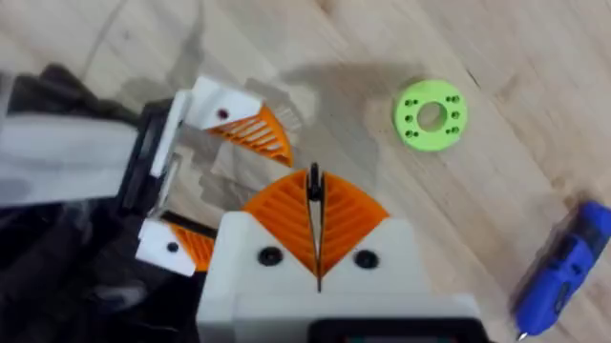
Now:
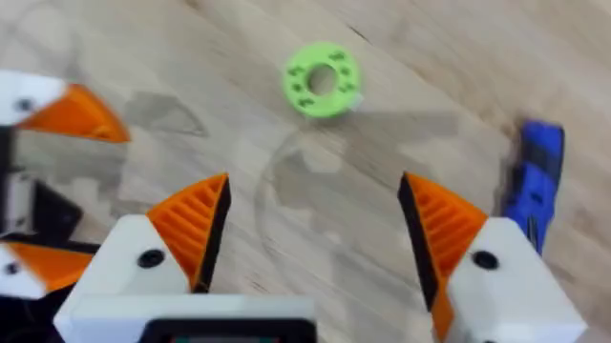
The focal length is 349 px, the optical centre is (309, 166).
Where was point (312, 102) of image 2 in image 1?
[417, 135]
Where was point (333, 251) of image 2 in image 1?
hidden
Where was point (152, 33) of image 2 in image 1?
[283, 26]
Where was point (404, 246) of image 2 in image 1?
[449, 274]
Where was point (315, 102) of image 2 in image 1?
[419, 135]
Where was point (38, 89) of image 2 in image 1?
[237, 103]
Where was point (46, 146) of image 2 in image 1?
hidden
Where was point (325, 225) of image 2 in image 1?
hidden
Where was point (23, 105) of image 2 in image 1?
[221, 115]
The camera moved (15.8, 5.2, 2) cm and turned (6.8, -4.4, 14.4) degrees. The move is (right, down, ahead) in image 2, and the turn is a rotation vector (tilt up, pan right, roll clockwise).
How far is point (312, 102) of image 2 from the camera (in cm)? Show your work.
Match in image 1: (417, 135)
Lens distortion: small
With the camera's turn undone = (417, 135) rotated by (-6.8, 4.4, -14.4) degrees = (440, 146)
Shift in x = 440 - 312 = 128 px
Pixels from centre = 440 - 309 = 131 px
Depth = (focal length * move right - pixels from centre * move ahead) / shift = (349 * 15.8 - 131 * 2) / 128 = (5514.2 - 262) / 128 = 5252.2 / 128 = 41.0 cm
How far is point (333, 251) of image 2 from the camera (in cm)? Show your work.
Match in image 1: hidden, so can't triangulate
Estimated depth ~ 45.2 cm
